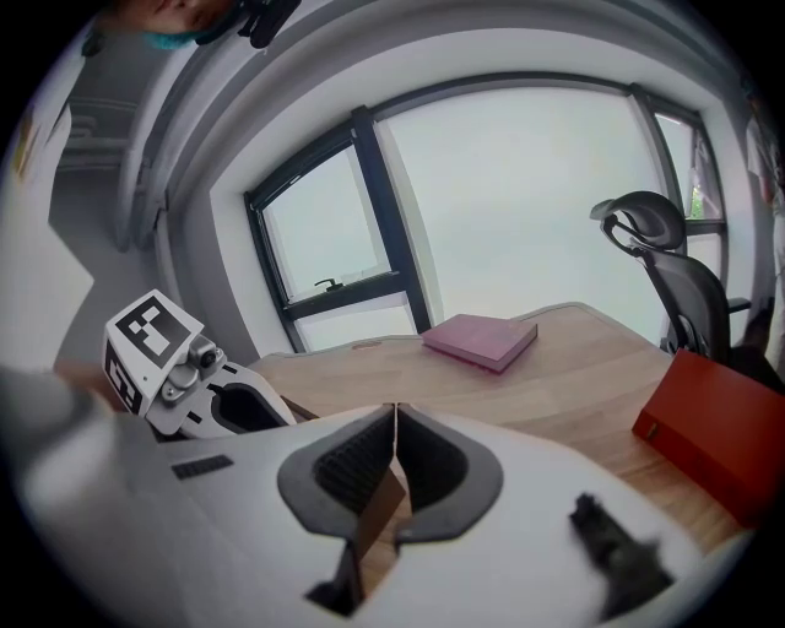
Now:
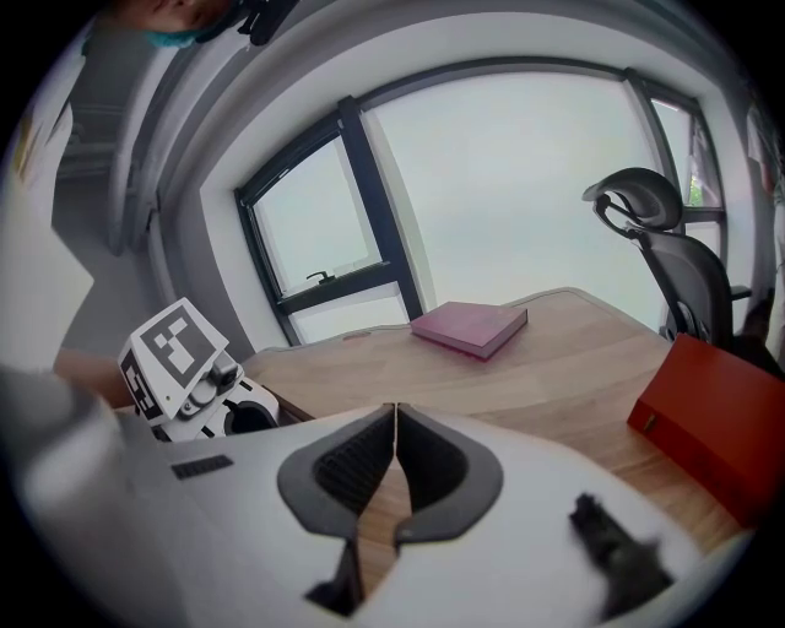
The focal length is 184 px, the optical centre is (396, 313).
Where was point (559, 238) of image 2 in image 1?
[565, 252]
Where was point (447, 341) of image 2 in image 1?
[460, 354]
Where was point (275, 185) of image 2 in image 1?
[286, 191]
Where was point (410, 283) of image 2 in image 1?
[418, 294]
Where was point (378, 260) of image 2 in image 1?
[387, 270]
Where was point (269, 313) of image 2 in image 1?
[275, 318]
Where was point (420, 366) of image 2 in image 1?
[434, 377]
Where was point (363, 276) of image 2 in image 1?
[371, 285]
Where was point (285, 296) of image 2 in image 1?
[291, 301]
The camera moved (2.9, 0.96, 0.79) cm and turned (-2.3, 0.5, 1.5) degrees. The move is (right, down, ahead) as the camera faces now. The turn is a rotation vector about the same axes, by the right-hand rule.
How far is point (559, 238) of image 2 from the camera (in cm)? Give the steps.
In image 1: (565, 252)
Lens distortion: too large to triangulate
Estimated depth: about 66.4 cm
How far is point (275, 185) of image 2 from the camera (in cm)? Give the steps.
In image 1: (286, 191)
Lens distortion: too large to triangulate
Estimated depth: about 87.6 cm
